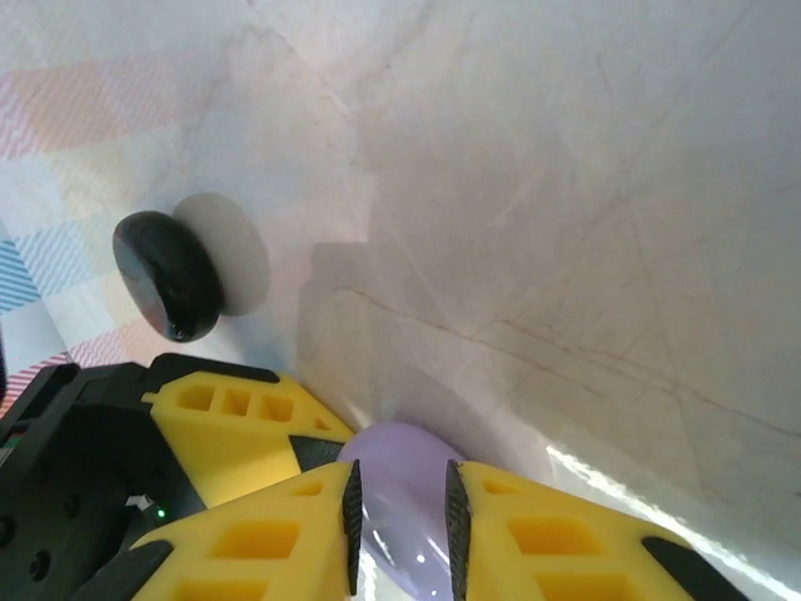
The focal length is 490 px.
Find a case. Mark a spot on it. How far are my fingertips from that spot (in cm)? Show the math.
Where the fingertips would meet: at (402, 487), depth ≈ 9.3 cm
Case: at (401, 457), depth ≈ 11.3 cm
Ahead = object depth - fingertip depth = 11.3 - 9.3 = 2.0 cm
Right of the fingertips ≈ 0.0 cm
Down from the fingertips ≈ 0.1 cm
Straight-line distance = √(ahead² + right² + down²) = √(2.0² + 0.0² + 0.1²) = 2.0 cm
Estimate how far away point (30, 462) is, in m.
0.12
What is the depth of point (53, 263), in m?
0.41
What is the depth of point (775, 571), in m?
0.07
